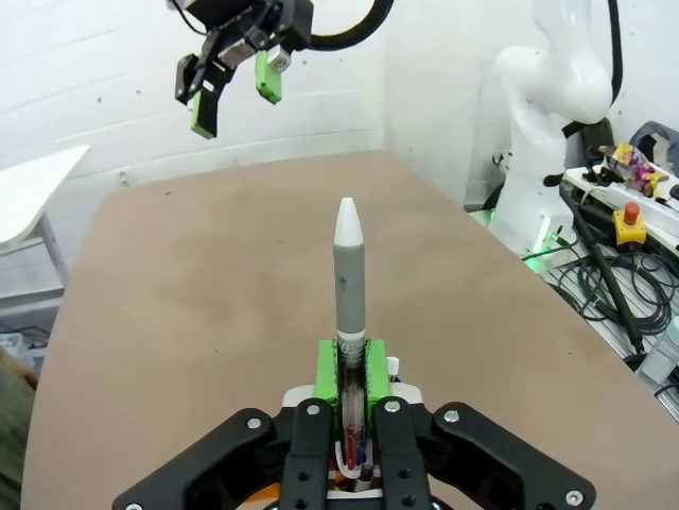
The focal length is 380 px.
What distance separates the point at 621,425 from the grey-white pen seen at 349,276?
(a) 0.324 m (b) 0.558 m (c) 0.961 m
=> a
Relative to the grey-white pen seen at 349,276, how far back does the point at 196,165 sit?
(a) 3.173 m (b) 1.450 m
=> b
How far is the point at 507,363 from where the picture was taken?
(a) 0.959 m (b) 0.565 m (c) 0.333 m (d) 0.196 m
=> c
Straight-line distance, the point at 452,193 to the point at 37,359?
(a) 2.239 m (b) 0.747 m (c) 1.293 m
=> a
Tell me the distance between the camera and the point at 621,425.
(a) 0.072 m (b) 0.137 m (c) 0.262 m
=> c
